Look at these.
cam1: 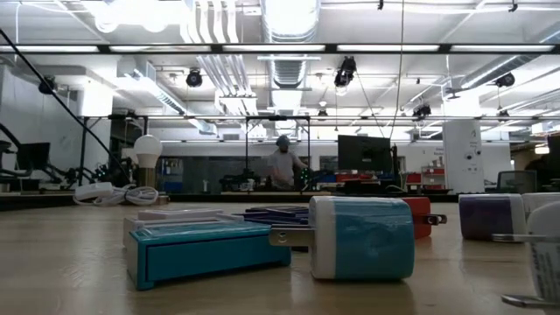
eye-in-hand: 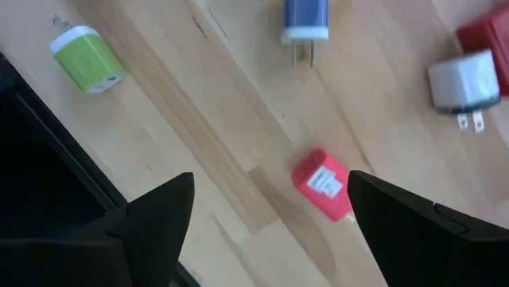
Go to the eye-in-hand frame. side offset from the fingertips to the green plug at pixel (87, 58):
5 in to the left
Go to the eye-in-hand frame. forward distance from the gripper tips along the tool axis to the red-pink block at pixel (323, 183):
2 in
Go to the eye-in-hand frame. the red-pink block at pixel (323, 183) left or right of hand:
Right
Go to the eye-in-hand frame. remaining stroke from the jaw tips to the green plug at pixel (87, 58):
3 in
